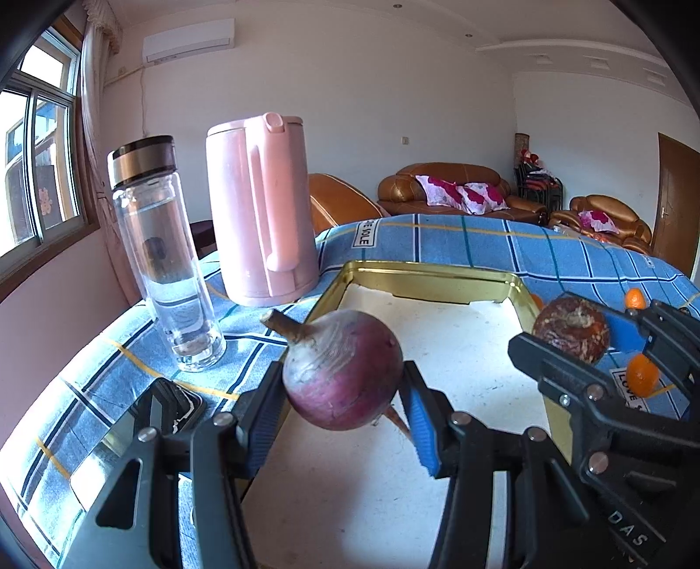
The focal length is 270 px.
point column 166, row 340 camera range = 21.3 cm.
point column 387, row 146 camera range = 243.2 cm.
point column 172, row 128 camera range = 153.1 cm.
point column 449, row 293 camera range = 28.4 cm.
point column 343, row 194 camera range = 122.5 cm.
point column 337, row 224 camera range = 112.6 cm.
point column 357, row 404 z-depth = 8.9 cm.
